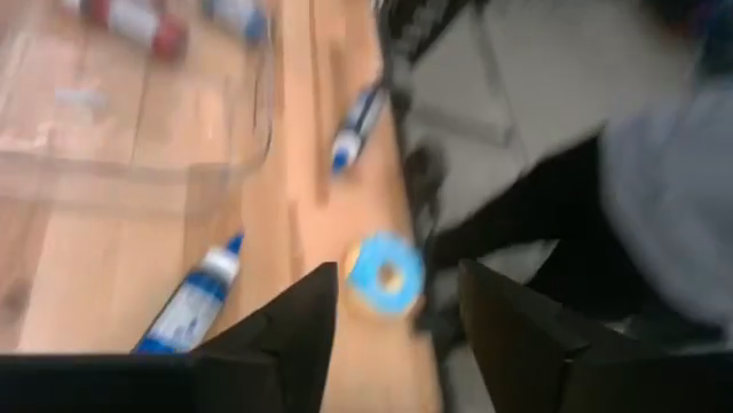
Question: To slide the blue doughnut at (385,250) until it touches the blue candy-color bottle at (181,325), which way, right or left, must the blue doughnut at (385,250) be pushed as seen in the image? Answer in JSON.
Answer: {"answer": "left"}

Question: Suppose the image were accidentally flipped horizontally. Would the blue doughnut at (385,250) then show up to the right or left of the blue candy-color bottle at (181,325)? Answer in JSON.
Answer: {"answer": "left"}

Question: If the blue candy-color bottle at (181,325) and the blue doughnut at (385,250) were slid sideways until both sat on one line of sight from the camera, which would block the view of the other, the blue doughnut at (385,250) or the blue candy-color bottle at (181,325)? Answer in JSON.
Answer: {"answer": "the blue candy-color bottle"}

